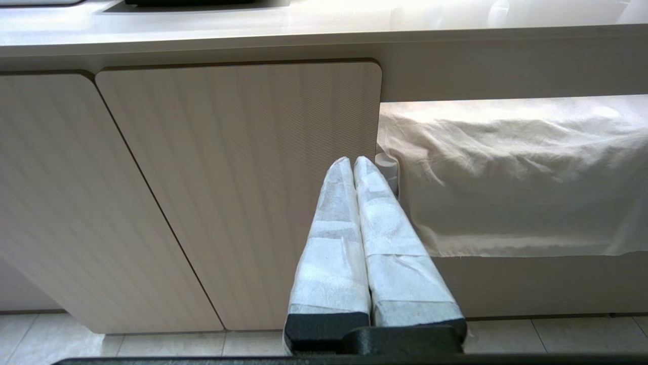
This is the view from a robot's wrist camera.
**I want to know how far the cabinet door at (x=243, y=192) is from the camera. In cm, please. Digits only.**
62.7

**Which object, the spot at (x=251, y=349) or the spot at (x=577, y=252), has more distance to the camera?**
spot at (x=251, y=349)

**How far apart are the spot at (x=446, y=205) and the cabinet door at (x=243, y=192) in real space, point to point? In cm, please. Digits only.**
47.8

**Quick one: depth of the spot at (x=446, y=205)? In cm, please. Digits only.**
79.4

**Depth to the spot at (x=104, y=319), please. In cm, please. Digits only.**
99.2

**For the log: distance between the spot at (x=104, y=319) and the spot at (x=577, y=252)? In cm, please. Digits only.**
131.5

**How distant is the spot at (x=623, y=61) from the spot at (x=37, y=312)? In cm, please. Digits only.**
171.6

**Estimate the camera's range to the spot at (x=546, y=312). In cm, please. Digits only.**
103.1

